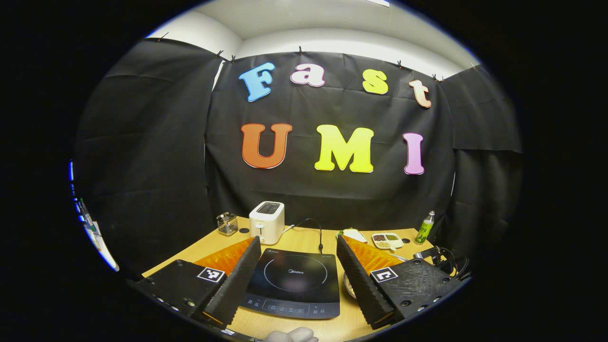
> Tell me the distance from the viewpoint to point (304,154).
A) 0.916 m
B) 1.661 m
A
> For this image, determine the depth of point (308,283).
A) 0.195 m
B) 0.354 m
B
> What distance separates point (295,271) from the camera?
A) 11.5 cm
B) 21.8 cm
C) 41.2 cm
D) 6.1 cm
C
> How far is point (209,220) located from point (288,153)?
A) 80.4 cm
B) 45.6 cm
A
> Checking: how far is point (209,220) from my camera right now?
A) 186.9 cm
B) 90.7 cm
B
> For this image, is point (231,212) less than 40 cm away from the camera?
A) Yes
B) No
B
